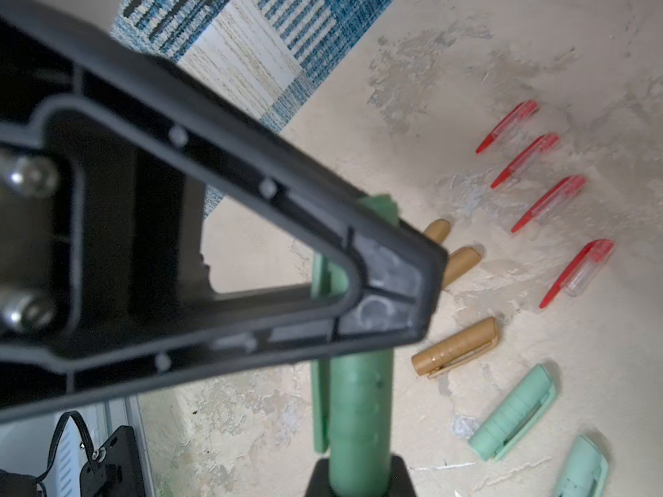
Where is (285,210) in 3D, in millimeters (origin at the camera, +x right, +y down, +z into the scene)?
(-8, -6, 65)

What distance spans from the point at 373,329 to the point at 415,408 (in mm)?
197

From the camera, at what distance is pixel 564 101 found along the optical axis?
0.884ft

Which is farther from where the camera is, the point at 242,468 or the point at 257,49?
the point at 257,49

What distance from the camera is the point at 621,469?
0.560 ft

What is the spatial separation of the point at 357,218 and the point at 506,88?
0.299 metres

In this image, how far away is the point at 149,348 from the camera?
68mm

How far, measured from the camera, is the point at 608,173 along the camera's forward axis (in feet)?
0.758

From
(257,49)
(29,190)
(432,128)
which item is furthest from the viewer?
(257,49)

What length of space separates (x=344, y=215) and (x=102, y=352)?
0.047 metres

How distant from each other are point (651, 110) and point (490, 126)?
10.2 cm

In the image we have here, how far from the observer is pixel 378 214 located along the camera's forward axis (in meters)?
0.066

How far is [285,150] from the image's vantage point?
0.072 m

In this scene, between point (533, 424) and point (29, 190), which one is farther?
point (533, 424)

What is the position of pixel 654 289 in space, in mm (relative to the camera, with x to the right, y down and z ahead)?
(173, 21, 192)

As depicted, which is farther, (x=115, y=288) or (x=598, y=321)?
(x=598, y=321)

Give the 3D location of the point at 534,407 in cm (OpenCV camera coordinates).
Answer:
(11.2, 8.2, 19.9)

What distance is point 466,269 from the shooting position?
0.254 metres

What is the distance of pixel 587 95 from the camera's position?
0.261 m

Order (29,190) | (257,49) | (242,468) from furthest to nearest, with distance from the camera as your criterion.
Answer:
(257,49), (242,468), (29,190)

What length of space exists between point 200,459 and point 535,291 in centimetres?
29.1

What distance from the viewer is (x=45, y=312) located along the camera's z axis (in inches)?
2.72

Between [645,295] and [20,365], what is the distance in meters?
0.255
